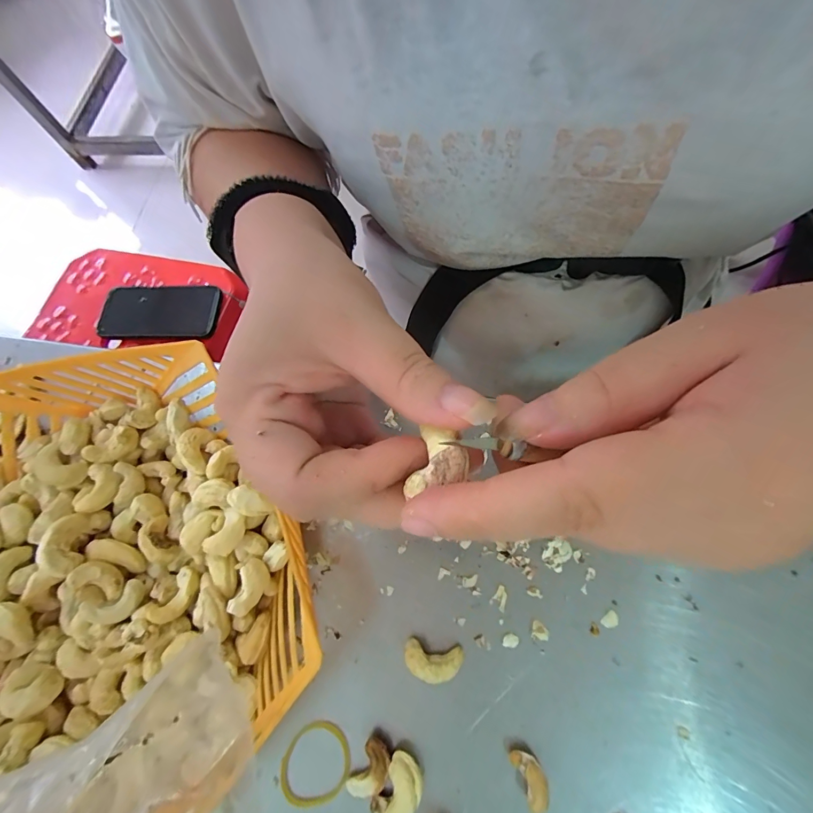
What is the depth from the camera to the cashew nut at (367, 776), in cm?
18.0
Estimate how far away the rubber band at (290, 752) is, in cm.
18.4
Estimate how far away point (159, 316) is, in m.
0.529
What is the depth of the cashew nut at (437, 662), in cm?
18.9
